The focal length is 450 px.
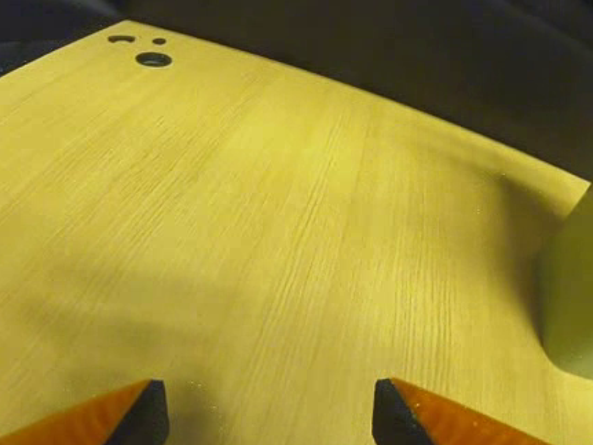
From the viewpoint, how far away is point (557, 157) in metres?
0.64

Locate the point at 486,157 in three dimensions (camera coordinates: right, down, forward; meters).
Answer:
(0.304, -0.111, 0.649)

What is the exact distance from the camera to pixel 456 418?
120 mm

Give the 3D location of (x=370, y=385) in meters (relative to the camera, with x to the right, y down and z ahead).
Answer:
(0.056, 0.137, 0.305)

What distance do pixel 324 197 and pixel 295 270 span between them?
120 mm

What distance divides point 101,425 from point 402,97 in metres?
0.65

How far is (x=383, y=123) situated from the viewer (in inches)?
25.10

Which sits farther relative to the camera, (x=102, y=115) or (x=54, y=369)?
(x=102, y=115)

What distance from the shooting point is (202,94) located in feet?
1.83

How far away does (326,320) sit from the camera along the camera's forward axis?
0.34 metres

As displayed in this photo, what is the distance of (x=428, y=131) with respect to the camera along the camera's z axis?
2.161ft

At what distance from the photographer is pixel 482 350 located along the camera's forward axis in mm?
356

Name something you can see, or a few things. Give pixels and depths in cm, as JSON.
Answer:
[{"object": "wooden table", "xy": [153, 237], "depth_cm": 35.0}]

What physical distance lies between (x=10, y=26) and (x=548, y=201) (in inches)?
37.73

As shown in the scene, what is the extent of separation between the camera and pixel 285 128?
0.54 metres

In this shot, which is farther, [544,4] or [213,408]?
[544,4]

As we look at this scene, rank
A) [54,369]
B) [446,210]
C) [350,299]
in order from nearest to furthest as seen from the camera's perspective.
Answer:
[54,369] < [350,299] < [446,210]

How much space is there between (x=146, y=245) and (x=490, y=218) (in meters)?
0.41
